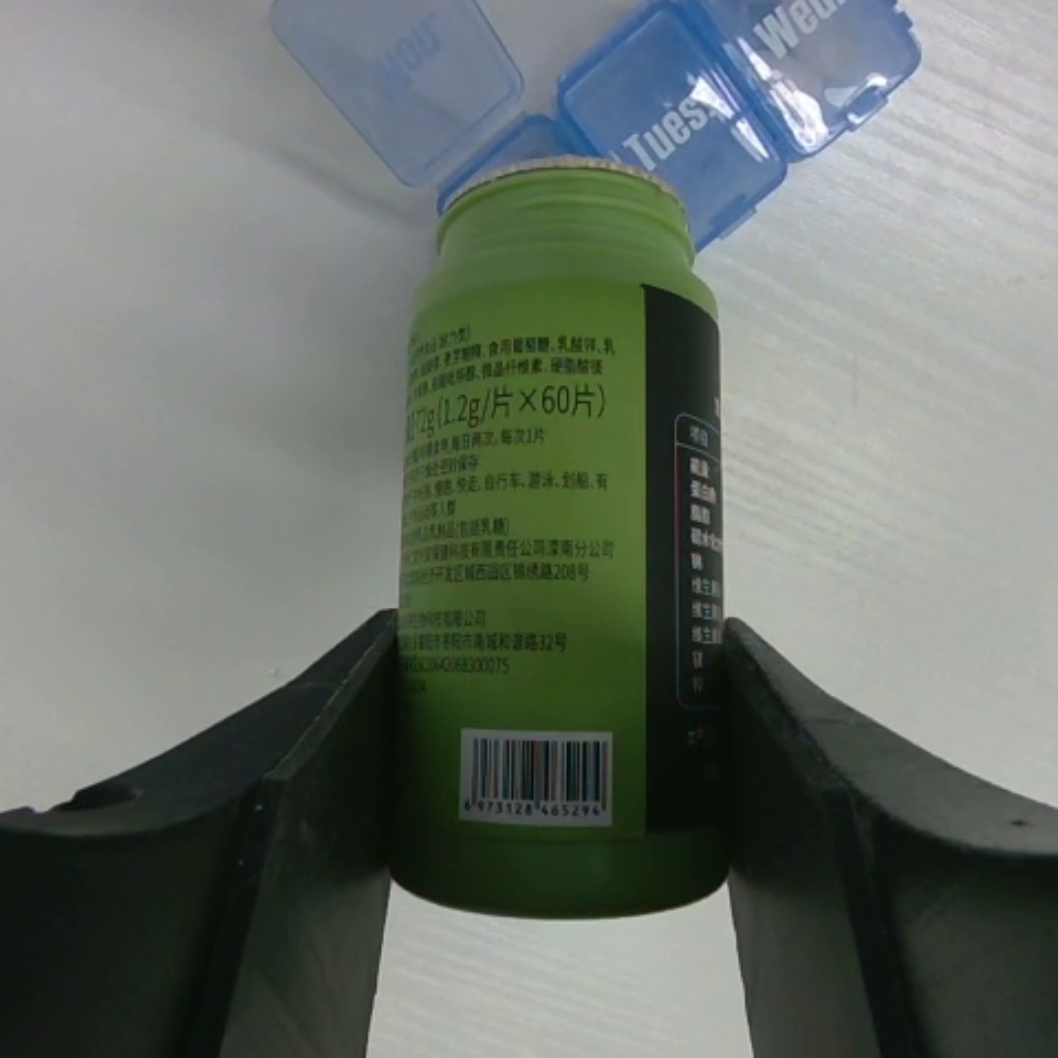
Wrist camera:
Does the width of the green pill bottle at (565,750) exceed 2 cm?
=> Yes
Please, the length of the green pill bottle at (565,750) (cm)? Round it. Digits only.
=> 10
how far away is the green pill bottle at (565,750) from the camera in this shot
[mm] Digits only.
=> 101
